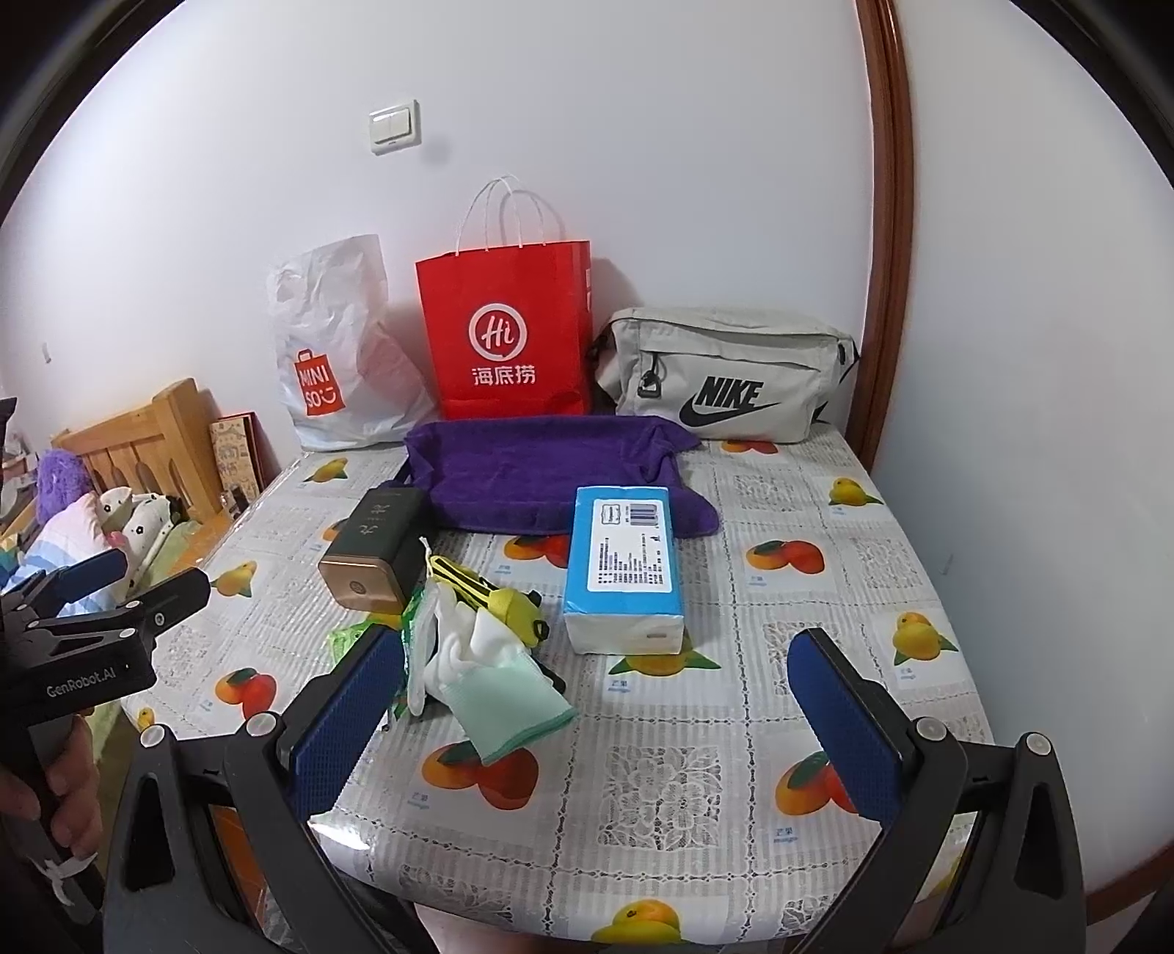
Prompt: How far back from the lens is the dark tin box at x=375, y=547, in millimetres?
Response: Looking through the camera, the dark tin box at x=375, y=547 is about 372 mm away.

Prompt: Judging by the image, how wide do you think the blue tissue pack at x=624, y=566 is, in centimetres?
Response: Side to side, the width of the blue tissue pack at x=624, y=566 is about 8.7 cm.

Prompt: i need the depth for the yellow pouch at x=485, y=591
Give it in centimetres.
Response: The yellow pouch at x=485, y=591 appears at a camera distance of 31.2 cm.

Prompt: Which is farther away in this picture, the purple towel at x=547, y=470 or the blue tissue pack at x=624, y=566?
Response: Of the purple towel at x=547, y=470 and the blue tissue pack at x=624, y=566, the more remote from the camera is the purple towel.

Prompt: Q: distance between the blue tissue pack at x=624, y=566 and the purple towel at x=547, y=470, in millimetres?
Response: Measured point to point, the blue tissue pack at x=624, y=566 and the purple towel at x=547, y=470 are 250 mm apart.

